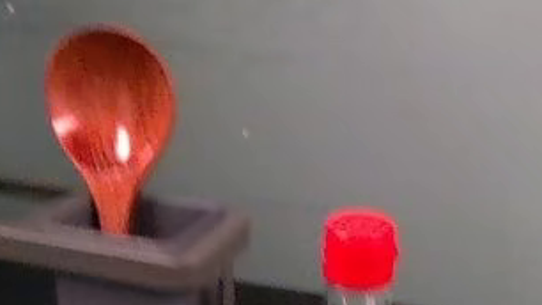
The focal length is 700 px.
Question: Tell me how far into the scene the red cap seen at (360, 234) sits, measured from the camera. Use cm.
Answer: 26.7 centimeters

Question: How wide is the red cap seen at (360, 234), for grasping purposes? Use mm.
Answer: 29 millimeters

